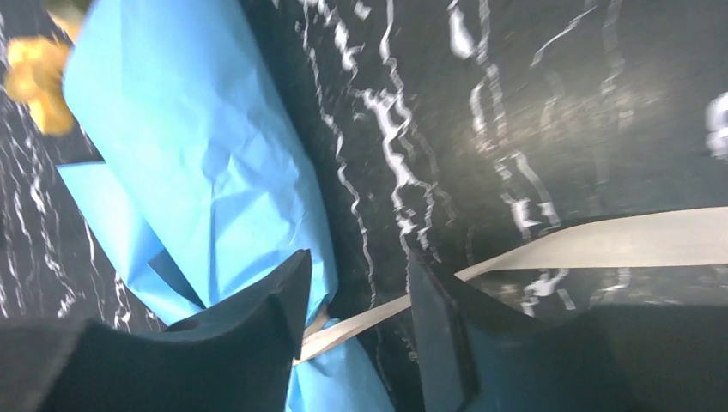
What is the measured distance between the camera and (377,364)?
0.24 metres

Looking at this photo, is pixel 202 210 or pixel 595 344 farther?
pixel 202 210

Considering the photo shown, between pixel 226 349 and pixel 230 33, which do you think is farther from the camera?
pixel 230 33

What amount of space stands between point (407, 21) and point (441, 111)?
0.06 meters

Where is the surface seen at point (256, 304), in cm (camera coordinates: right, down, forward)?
(-2.6, 2.2, 8.8)

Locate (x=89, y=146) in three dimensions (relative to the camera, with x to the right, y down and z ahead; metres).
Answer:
(-0.277, -0.064, 0.371)

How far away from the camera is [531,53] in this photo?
185mm

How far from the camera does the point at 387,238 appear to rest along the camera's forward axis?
9.11 inches

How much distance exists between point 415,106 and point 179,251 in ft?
0.52

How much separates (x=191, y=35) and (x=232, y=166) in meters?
0.07

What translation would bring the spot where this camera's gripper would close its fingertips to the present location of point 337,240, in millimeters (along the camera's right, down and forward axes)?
(-10, 3, 99)

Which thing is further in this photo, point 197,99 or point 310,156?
point 310,156

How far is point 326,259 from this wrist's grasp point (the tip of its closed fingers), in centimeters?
7.0

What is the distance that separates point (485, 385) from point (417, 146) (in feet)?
0.55

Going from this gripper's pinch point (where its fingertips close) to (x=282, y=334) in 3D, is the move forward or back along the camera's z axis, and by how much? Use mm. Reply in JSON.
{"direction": "back", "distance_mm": 46}

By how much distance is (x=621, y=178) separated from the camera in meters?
0.17

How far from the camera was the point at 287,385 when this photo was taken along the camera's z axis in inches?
4.29

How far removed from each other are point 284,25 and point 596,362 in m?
0.27

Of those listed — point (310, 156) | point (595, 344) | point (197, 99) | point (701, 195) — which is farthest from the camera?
point (310, 156)

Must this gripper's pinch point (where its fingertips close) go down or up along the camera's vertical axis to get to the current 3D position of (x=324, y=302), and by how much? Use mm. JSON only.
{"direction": "down", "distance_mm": 36}

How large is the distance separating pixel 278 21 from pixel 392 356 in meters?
0.24

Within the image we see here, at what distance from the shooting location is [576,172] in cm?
18.2

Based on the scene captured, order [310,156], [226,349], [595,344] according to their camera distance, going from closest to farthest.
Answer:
[595,344], [226,349], [310,156]

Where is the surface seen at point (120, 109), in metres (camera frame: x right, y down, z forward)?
(-0.133, -0.055, 0.201)

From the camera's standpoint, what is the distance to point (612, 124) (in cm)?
17.3

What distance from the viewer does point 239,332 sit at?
70 mm

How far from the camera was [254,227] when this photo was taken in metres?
0.21
